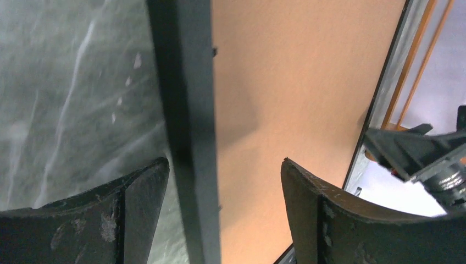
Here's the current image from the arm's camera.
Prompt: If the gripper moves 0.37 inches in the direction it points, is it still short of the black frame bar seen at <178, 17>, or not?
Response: yep

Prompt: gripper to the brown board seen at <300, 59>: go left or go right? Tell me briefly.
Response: Right, I think.

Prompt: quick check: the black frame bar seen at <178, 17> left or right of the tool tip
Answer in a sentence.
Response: The answer is left.

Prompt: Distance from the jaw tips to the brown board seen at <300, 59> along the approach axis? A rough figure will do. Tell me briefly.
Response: 4 inches or so.

